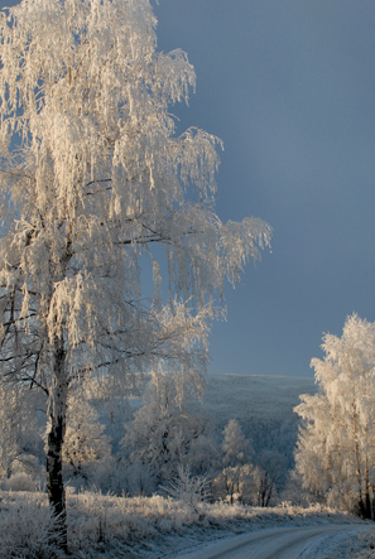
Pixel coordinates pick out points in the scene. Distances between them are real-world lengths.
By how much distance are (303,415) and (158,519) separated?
2010 centimetres

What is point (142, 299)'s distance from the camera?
7.73m

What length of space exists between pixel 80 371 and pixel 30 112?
5081 millimetres

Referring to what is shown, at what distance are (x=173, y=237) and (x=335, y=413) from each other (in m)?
22.6

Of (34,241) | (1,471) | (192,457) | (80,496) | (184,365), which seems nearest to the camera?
(34,241)

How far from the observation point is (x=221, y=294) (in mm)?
8306

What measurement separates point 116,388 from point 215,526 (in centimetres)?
769

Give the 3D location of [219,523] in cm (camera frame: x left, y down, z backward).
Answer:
(-94, 737, -1312)

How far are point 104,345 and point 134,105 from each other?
170 inches

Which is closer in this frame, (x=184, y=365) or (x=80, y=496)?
(x=184, y=365)

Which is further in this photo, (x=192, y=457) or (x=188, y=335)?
(x=192, y=457)

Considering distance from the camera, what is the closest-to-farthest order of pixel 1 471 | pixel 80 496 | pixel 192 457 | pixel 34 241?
pixel 34 241
pixel 80 496
pixel 1 471
pixel 192 457

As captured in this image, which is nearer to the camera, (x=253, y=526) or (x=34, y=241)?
(x=34, y=241)

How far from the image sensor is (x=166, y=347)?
27.0 ft

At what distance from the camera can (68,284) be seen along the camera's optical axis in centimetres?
640

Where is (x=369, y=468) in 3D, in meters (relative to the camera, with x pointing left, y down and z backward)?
(-10.41, 10.84, -24.87)

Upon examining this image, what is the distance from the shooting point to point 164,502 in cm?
1335

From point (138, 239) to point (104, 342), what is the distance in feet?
6.64

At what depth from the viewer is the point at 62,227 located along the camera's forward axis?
7766 mm

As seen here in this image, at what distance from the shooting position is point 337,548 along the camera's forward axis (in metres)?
10.2

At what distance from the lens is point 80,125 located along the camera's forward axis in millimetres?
6994

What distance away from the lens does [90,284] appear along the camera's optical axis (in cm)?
639

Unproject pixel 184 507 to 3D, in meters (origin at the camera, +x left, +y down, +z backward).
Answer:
(0.09, 6.94, -13.14)
